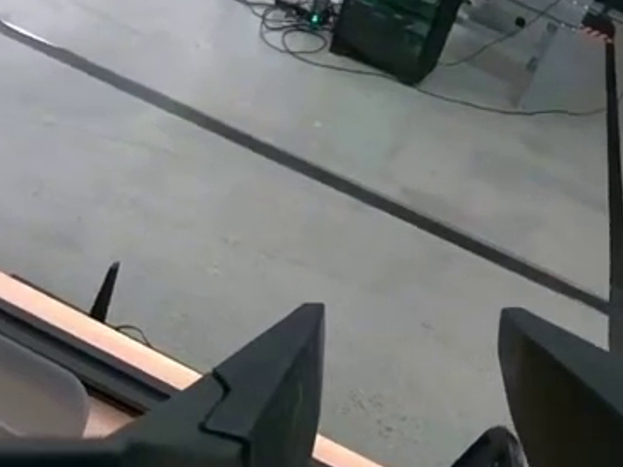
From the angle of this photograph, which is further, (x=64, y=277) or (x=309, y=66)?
(x=309, y=66)

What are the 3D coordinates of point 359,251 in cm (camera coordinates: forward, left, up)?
(174.2, -15.3, -5.6)

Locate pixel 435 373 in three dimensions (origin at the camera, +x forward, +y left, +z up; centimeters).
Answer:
(147.3, -33.2, -37.3)

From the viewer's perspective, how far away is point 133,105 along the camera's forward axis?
6.519ft

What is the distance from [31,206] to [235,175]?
58.9cm

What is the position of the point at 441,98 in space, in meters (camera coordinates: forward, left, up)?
(2.593, -0.617, 0.635)

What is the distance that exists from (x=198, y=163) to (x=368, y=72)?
3.598 feet

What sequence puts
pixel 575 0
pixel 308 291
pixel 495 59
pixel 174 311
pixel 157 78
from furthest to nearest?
pixel 495 59 > pixel 575 0 > pixel 157 78 > pixel 308 291 > pixel 174 311

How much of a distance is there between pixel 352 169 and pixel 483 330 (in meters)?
0.758

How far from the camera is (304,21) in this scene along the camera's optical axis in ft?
9.172

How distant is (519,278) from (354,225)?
58.1 cm

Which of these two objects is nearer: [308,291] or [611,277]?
[308,291]

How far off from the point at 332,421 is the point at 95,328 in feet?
3.359

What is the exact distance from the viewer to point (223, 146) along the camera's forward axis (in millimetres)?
1948

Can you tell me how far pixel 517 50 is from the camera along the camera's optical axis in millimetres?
3249

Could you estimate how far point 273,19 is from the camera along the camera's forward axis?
2.722m

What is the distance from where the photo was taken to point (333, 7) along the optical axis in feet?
9.210

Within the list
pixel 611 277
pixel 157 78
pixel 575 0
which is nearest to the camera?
pixel 611 277

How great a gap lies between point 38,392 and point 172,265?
126.2 cm

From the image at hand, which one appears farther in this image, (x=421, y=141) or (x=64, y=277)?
(x=421, y=141)

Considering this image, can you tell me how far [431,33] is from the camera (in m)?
2.476

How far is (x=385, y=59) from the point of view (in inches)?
103.52

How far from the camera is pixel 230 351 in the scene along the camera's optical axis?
1.390 metres
